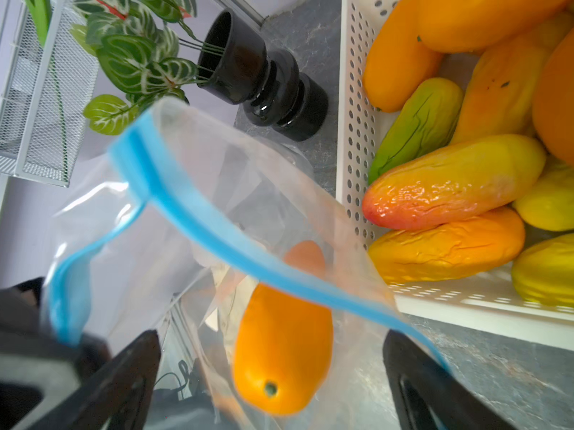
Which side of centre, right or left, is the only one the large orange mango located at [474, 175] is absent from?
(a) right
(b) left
(b)
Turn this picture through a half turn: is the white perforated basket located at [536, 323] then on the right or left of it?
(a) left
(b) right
(a)
